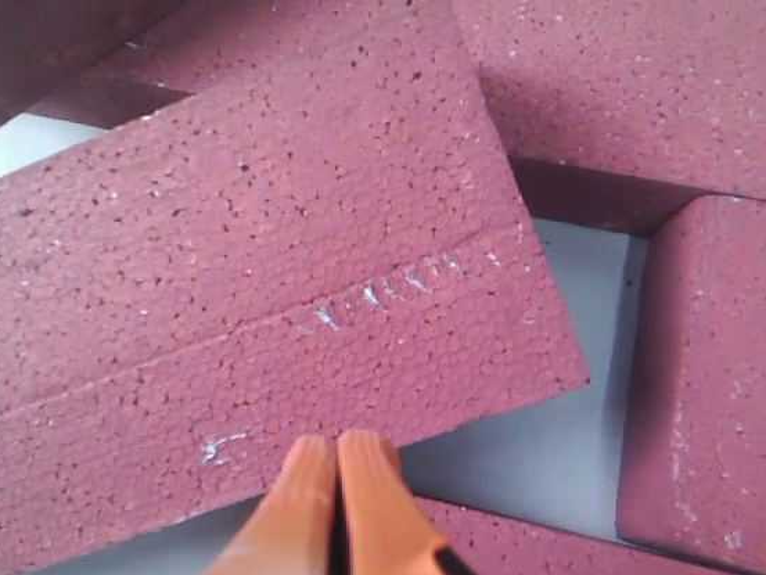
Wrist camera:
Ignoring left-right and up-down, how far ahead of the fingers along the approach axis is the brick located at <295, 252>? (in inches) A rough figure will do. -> 4 in.
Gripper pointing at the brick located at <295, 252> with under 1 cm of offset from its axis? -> No.
